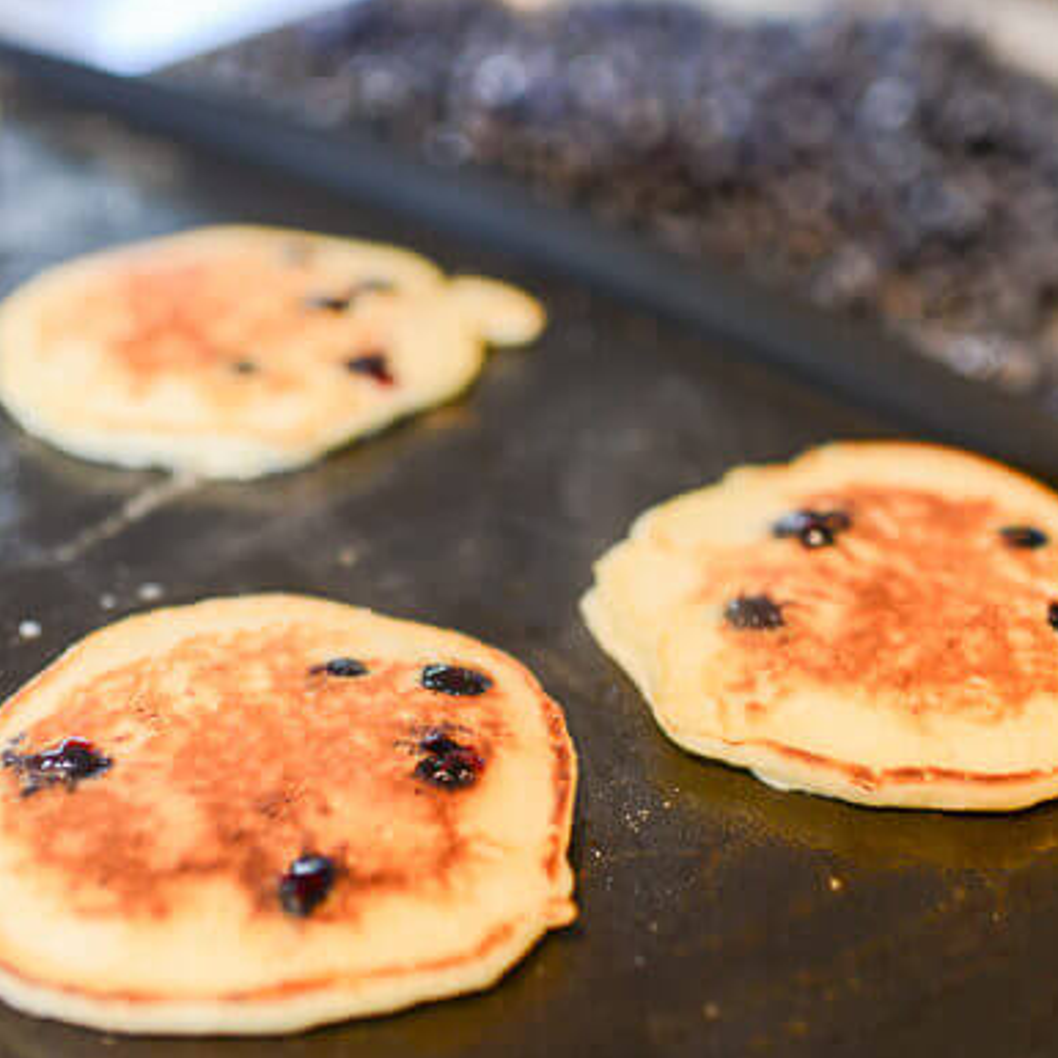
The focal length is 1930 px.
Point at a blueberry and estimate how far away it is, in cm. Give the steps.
Location: (59, 765)
Edges: (9, 768), (108, 757)
Size in the image = √((108 − 9)² + (768 − 757)²) = 100 px
True size ≈ 1.5 cm
Distance from the camera = focal length × true size ÷ size in the image = 1930 × 1.5 ÷ 100 = 28.9 cm
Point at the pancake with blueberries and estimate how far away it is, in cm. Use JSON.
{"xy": [254, 820], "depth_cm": 28.5}
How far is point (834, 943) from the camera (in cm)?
27.8
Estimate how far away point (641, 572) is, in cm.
33.7
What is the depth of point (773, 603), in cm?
32.4
